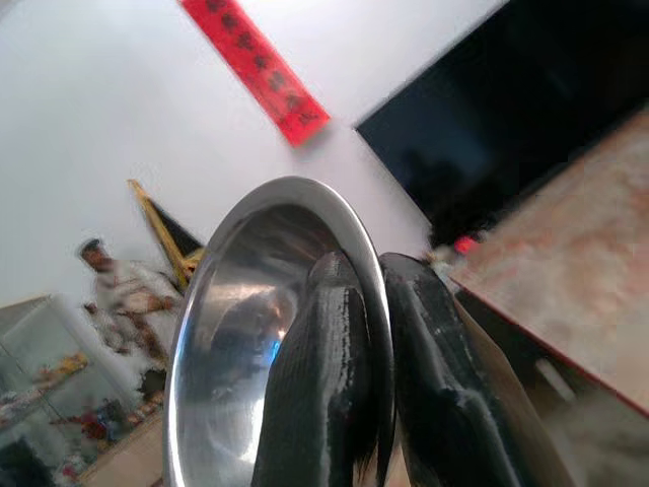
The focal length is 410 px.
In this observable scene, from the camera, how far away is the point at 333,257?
0.304 feet

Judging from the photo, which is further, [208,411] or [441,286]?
[208,411]

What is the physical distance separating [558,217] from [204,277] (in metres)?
0.847

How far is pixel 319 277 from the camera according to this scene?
8.2 centimetres

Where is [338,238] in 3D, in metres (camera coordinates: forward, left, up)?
(0.099, -0.003, 0.000)

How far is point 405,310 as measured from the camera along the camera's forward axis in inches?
2.79

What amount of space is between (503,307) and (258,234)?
1.927ft

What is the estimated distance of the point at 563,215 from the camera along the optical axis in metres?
0.829

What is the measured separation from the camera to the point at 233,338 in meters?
0.175

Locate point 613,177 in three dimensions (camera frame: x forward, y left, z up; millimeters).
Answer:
(818, -578, 121)

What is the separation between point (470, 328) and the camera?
6.8cm

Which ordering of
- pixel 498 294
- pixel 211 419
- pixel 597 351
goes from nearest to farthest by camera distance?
1. pixel 211 419
2. pixel 597 351
3. pixel 498 294

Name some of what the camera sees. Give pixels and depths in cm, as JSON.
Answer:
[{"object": "bowl", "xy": [228, 355], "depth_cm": 17.2}]

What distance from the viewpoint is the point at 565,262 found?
634 millimetres

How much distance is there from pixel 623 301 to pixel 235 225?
47.0 centimetres

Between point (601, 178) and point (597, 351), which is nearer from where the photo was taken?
point (597, 351)

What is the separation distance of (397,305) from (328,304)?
1.3 centimetres

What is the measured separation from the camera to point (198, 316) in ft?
0.579
